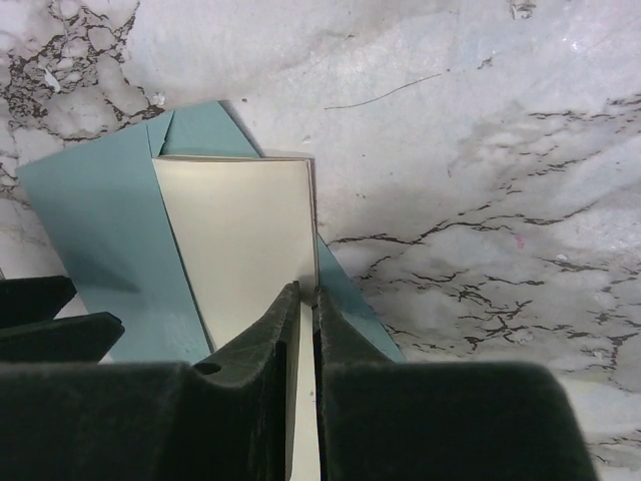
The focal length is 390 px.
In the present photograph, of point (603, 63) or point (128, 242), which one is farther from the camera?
point (128, 242)

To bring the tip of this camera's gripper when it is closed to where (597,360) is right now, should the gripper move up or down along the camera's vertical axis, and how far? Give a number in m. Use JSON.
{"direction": "down", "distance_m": 0.018}

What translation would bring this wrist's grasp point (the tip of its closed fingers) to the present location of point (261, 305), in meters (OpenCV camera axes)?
(-0.020, 0.006, 0.016)

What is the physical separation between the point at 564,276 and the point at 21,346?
0.603 ft

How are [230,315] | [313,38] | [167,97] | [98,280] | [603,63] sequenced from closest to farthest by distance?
[603,63], [313,38], [167,97], [230,315], [98,280]

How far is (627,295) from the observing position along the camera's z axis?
0.112 meters

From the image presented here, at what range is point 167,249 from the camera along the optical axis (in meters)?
0.171

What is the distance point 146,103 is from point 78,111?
0.125 ft

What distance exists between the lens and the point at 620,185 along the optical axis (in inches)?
4.04

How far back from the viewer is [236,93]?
0.133m

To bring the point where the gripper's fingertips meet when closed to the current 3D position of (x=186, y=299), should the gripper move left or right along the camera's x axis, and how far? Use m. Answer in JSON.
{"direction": "left", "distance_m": 0.057}

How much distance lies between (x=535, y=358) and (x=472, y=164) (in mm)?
69

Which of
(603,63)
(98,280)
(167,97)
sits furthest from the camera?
(98,280)

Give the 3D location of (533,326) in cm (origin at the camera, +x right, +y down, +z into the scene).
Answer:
(6.8, 2.7, 12.7)

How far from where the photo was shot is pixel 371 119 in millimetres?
120

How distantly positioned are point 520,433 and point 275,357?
0.069 metres

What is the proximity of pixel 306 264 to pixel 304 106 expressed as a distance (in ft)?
0.186

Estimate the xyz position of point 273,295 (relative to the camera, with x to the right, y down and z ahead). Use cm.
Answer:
(-2.0, 2.1, 16.1)

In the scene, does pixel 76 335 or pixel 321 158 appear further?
pixel 76 335

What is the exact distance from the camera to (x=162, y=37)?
13.5 centimetres

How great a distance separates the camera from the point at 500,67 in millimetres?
102

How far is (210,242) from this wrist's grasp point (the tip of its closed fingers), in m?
0.047

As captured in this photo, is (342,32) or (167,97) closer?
(342,32)

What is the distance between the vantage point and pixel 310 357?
171 millimetres

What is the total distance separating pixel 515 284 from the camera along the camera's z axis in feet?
0.405

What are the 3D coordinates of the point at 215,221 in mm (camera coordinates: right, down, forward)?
(-43, -8, 156)

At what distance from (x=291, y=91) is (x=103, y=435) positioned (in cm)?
11.5
